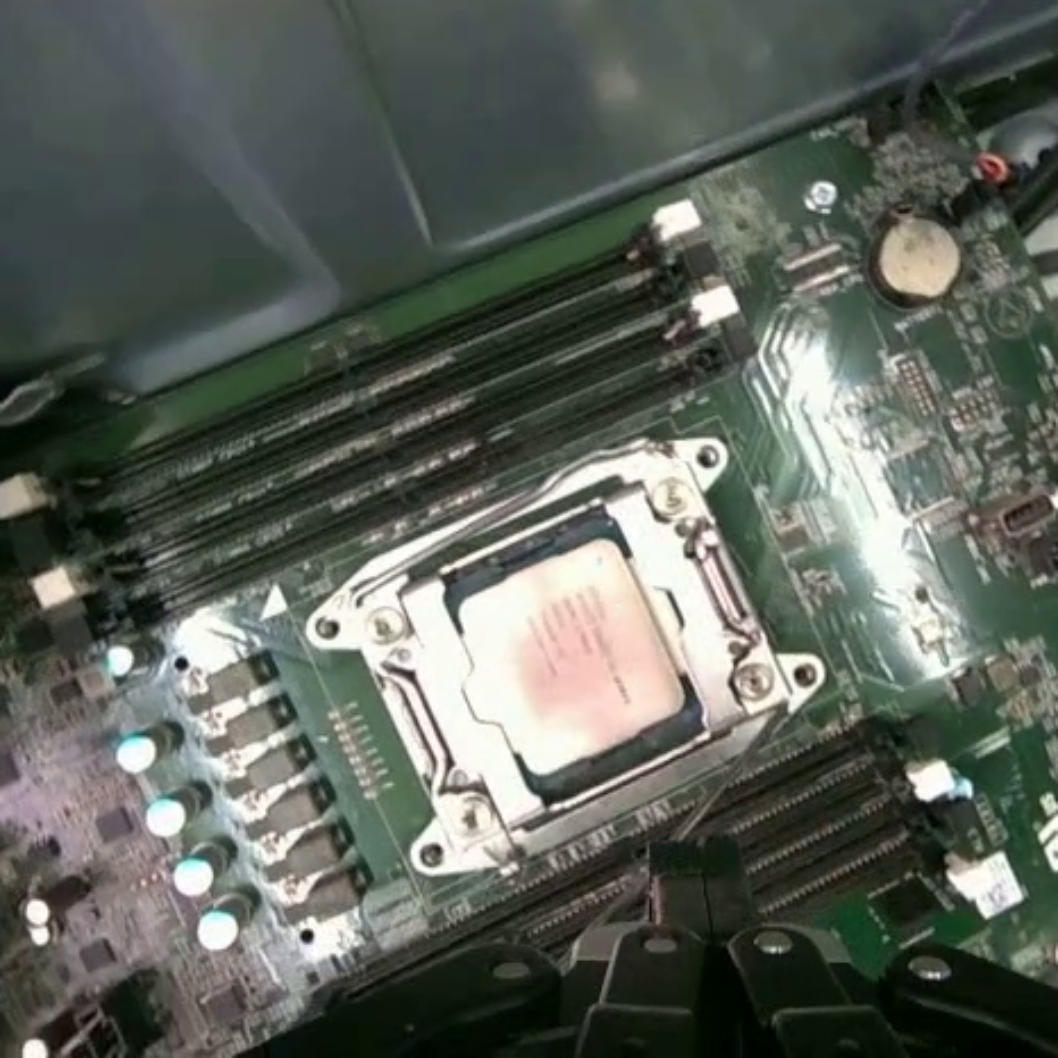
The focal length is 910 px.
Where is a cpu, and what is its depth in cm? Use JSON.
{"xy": [566, 661], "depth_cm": 19.8}
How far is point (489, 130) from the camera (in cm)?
15.5
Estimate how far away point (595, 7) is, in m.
0.13
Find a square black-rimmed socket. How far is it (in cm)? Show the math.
Location: (707, 564)
Edges: (400, 733), (735, 574)
Apparent span = sqrt((735 - 400)^2 + (733 - 574)^2) = 371 px
True span ≈ 8.2 cm
Depth = focal length * true span / apparent span = 910 * 8.2 / 371 = 20.1 cm
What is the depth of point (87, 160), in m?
0.12
